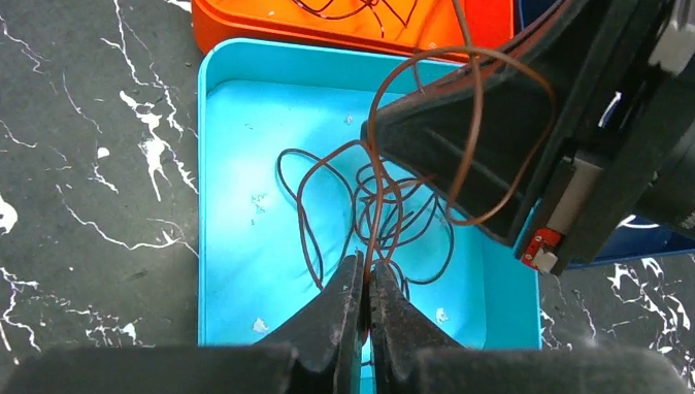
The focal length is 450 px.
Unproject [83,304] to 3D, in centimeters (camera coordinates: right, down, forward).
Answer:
(-13.8, 5.7, 23.8)

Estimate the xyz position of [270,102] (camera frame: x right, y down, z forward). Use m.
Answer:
(-0.046, -0.057, 0.278)

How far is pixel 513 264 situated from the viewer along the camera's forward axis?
10.57 inches

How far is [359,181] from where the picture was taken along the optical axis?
286mm

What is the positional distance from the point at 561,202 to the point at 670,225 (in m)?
0.033

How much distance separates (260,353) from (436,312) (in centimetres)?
27.3

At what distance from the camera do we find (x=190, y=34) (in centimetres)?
27.3

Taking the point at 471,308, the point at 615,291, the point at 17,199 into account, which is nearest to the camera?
the point at 17,199

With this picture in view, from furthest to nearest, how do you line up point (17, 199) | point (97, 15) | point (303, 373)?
point (97, 15), point (17, 199), point (303, 373)

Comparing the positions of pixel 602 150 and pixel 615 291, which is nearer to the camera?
pixel 602 150

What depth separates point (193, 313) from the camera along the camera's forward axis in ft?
0.825

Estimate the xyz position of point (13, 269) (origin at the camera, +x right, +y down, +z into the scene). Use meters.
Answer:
(-0.169, 0.037, 0.232)

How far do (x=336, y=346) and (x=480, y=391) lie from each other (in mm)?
46

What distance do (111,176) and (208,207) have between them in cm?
5.3

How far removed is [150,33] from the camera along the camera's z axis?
0.266 meters

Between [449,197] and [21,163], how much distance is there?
220mm

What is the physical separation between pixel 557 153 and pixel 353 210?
0.166 metres

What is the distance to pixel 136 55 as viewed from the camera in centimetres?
26.2

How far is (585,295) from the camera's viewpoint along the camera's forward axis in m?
0.329

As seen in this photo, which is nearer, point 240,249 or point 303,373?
point 303,373

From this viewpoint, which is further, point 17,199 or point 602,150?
point 17,199

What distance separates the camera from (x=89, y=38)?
25.7 centimetres

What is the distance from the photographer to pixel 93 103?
253 mm
